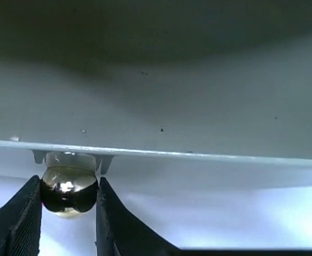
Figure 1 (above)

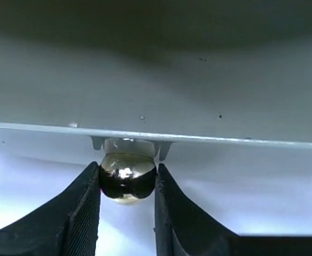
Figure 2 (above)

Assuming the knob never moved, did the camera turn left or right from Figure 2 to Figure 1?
Right.
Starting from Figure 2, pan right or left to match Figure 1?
Right.
